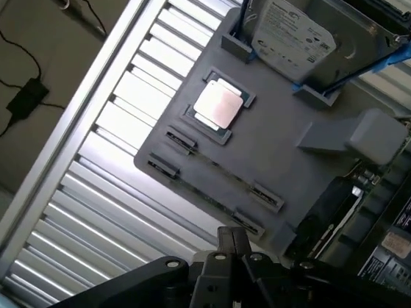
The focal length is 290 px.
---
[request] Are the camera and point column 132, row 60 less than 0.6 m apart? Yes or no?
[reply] yes
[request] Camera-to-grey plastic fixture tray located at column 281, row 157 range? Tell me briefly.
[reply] 0.315 m, roughly.
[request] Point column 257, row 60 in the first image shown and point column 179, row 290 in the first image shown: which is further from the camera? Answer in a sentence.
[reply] I'd go with point column 257, row 60 in the first image shown.
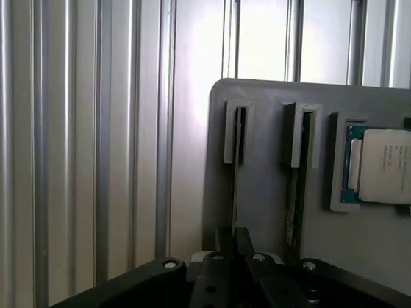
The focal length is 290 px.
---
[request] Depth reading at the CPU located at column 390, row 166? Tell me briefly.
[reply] About 0.162 m from the camera.
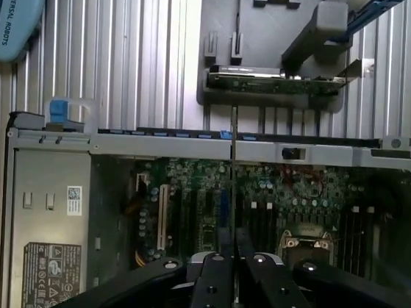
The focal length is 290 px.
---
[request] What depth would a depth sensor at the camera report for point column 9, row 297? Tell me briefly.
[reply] The camera is 0.250 m from point column 9, row 297.
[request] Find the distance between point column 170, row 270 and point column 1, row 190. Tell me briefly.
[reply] They're about 0.417 m apart.
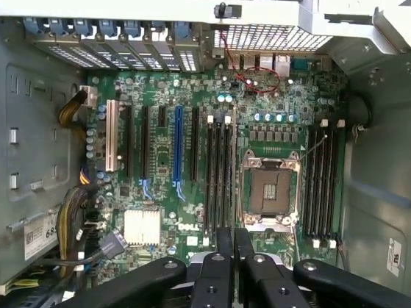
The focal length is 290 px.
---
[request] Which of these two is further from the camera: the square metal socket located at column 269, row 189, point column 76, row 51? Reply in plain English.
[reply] The square metal socket located at column 269, row 189, by depth.
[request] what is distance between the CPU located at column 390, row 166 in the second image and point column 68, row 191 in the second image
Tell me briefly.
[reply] About 0.195 m, straight-line.
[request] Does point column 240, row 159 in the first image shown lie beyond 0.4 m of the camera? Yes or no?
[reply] no
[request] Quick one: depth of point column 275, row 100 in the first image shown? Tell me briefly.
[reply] Somewhere near 0.313 m.
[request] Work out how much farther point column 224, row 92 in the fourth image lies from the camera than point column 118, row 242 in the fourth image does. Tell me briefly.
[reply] 0.061 m farther.
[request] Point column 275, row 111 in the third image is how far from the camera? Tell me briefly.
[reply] It's roughly 0.411 m from the lens.
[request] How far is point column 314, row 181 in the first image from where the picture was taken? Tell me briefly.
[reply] 0.315 m from the camera.
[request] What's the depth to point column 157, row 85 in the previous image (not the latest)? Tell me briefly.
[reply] Roughly 0.410 m from the viewpoint.
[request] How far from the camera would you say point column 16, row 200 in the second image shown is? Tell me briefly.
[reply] It's 0.186 m away.
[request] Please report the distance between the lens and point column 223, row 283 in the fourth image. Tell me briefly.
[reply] About 0.088 m from the camera.
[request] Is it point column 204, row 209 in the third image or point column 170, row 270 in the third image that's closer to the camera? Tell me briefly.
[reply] Point column 170, row 270 in the third image is nearer.
